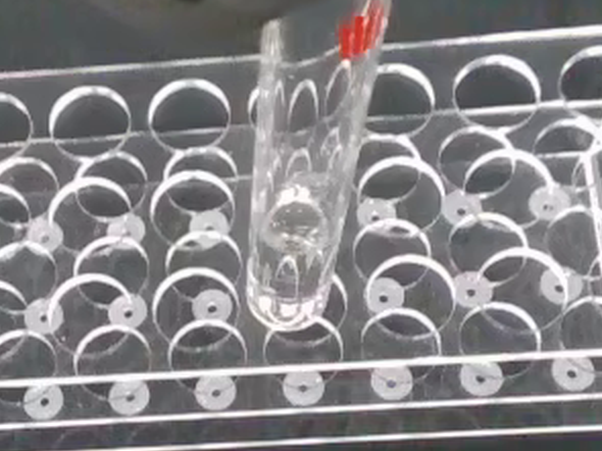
Tell me the distance between the camera and the spot at pixel <166, 427>. (Unit: cm) Answer: 33.4 cm
What's the camera's distance to the spot at pixel <213, 370>? (Unit: cm) Answer: 33.8 cm
Please determine how far apart the spot at pixel <137, 64> and the spot at pixel <311, 372> are. (Unit: cm) Answer: 10.7 cm
What is the Euclidean distance between the spot at pixel <572, 298> and the spot at pixel <166, 427>? (Unit: cm) Answer: 11.6 cm
Tell me the distance between the camera and the spot at pixel <137, 64>. (Unit: cm) Answer: 37.1 cm
How far is the spot at pixel <572, 298> from where the picture was taken? (Unit: cm) Answer: 34.8 cm
If I'm looking through this camera, how far away is the spot at pixel <274, 415>? (Unit: cm) Answer: 33.5 cm
